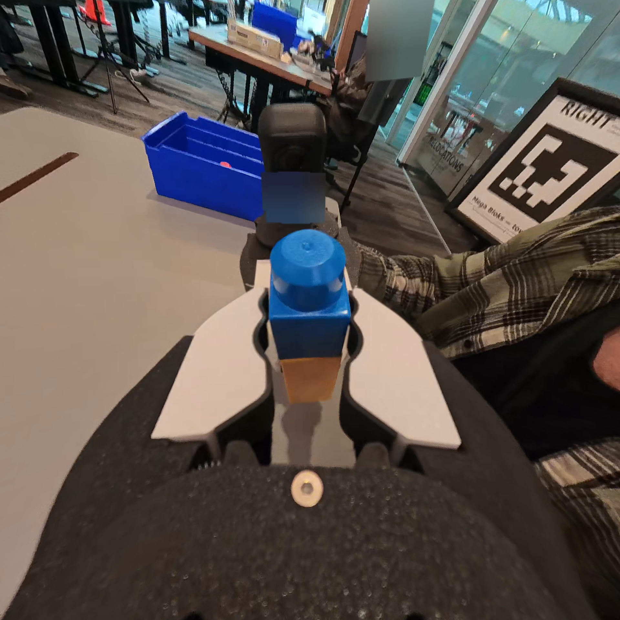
Could you work out the distance between the blue block located at (308,322) and the grey table located at (84,285)? Answer: 39.4 cm
The blue bin located at (201,181) or the plaid sleeve located at (486,295): which one is farther away from the camera? Answer: the blue bin
Next, the distance between the framed marker sign located at (543,168) and the blue bin located at (201,181). Answer: 71.8 cm
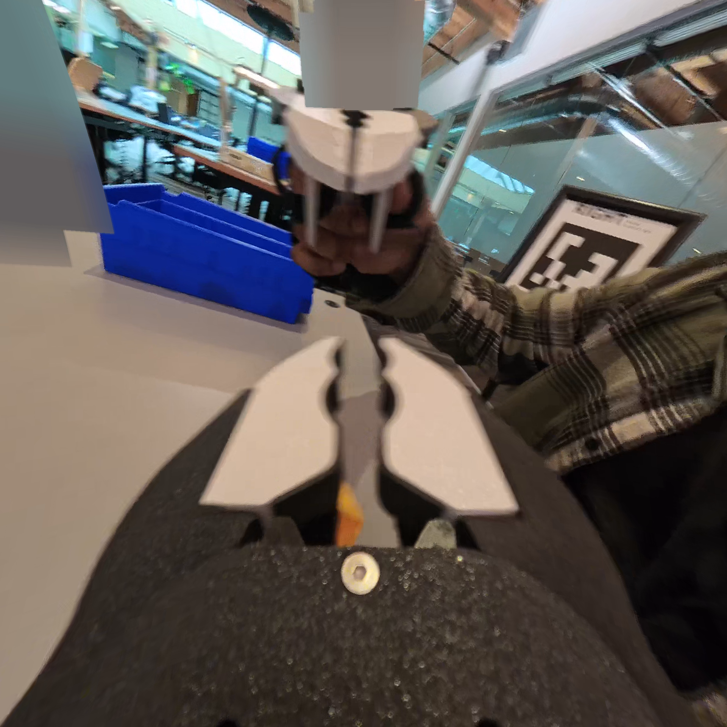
Could you work out the distance between the spot at pixel (577,400) and the spot at pixel (642,562)? Answer: 14.7 cm
The spot at pixel (311,393) or the spot at pixel (236,268): which one is farther away from the camera? Answer: the spot at pixel (236,268)
Next, the distance between the spot at pixel (681,120) and the spot at pixel (341,300). Answer: 349.2 cm
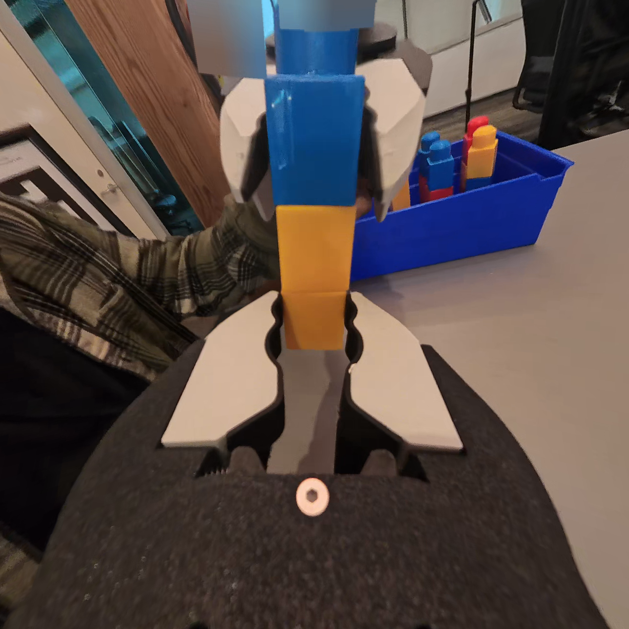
Could you work out the distance between the blue block located at (314,136) and the plaid sleeve located at (102,272)? Answer: 33.1 cm
The grey table located at (510,357) or the blue bin located at (459,235): which one is farther away from the camera? Answer: the blue bin
Next, the distance between the grey table located at (510,357) and the blue bin located at (459,235). Answer: 17.6 cm
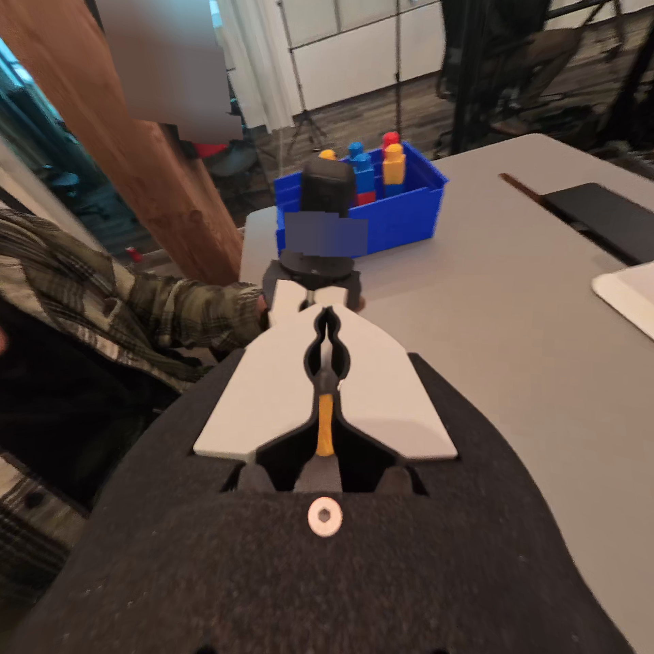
Could you work out the distance between the blue bin located at (400,219) and the spot at pixel (220,403)? Answer: 46.0 cm
The spot at pixel (520,195) or the blue bin located at (400,219): which one is farther away from the camera? Answer: the spot at pixel (520,195)
Next, the distance between the spot at pixel (43,489) and the spot at pixel (342,115). Answer: 487.7 cm
